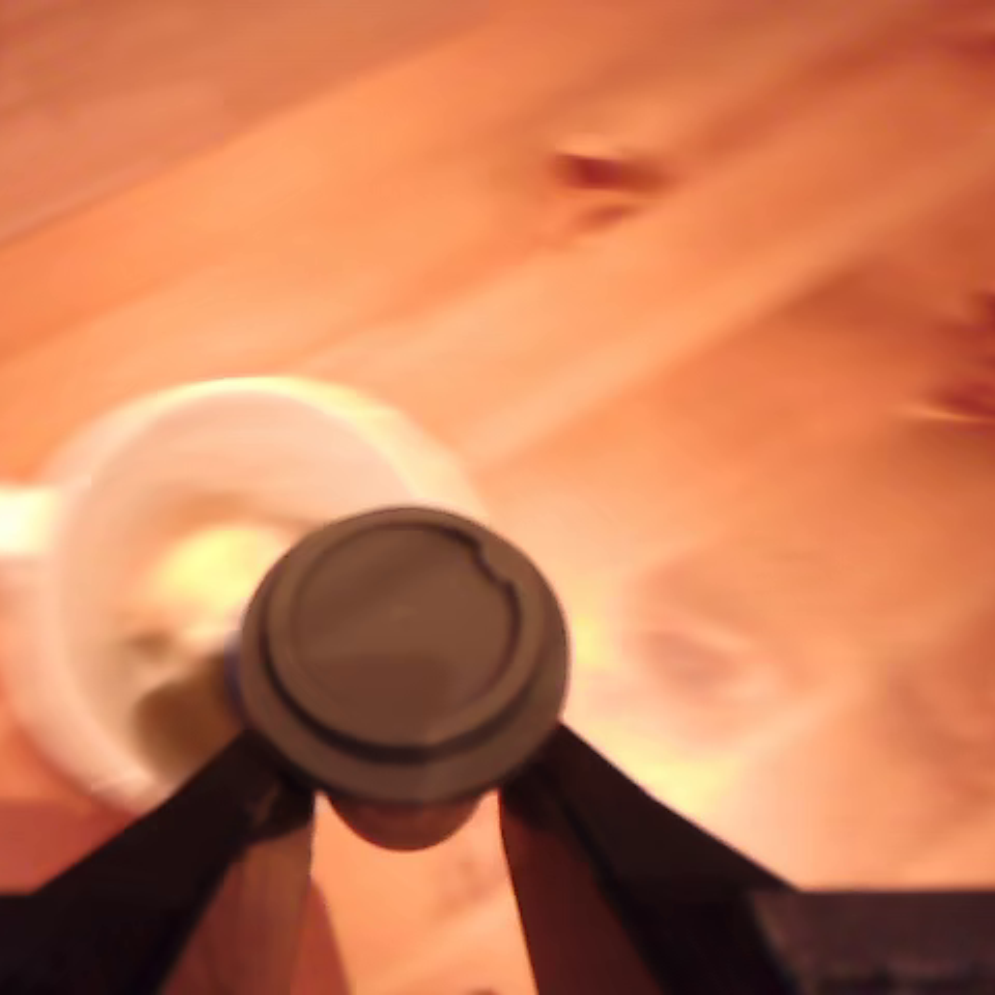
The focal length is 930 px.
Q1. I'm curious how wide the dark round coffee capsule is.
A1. About 3.0 cm across.

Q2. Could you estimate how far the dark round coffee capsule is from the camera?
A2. 8.7 cm from the camera.

